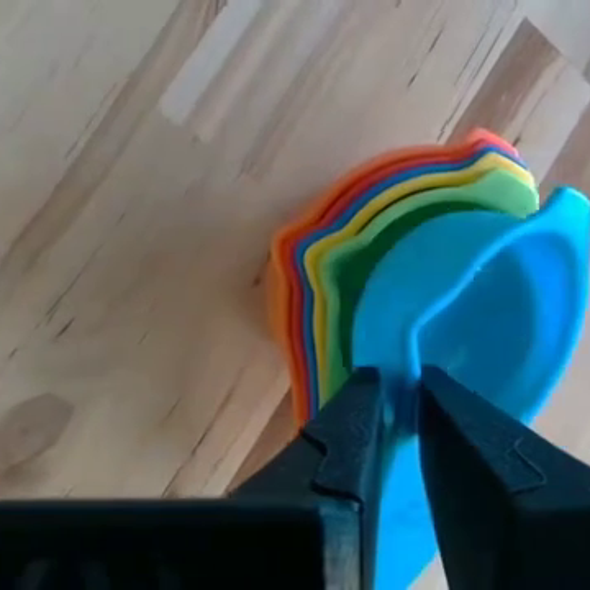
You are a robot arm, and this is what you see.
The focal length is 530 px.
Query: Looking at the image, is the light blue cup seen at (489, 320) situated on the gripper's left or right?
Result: Right.
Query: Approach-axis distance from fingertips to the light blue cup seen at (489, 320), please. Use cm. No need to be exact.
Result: About 3 cm.
